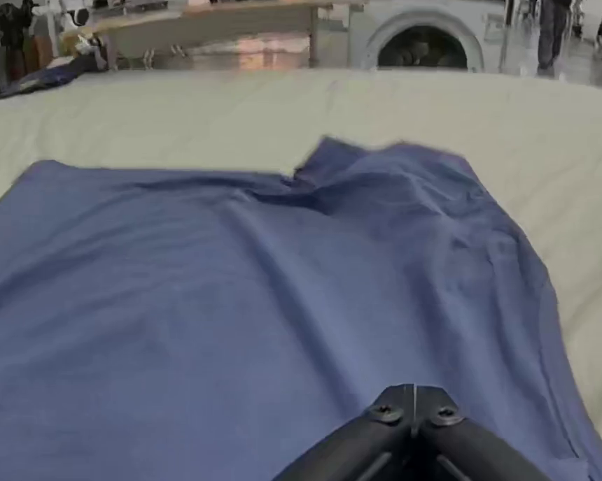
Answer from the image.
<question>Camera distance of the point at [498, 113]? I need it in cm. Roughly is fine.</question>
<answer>61 cm or so.</answer>
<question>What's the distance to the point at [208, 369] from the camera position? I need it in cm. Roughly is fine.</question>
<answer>The point at [208, 369] sits about 27 cm away.</answer>
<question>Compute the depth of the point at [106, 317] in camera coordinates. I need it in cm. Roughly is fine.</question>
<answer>The point at [106, 317] sits about 31 cm away.</answer>
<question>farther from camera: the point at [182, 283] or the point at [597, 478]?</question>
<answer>The point at [182, 283] is deeper.</answer>
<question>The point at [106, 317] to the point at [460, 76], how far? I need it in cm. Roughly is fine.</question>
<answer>My estimate is 87 cm.</answer>
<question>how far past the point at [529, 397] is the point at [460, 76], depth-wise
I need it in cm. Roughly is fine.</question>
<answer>By about 63 cm.</answer>
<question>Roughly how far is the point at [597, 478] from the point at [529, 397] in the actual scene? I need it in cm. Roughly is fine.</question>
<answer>They're about 7 cm apart.</answer>
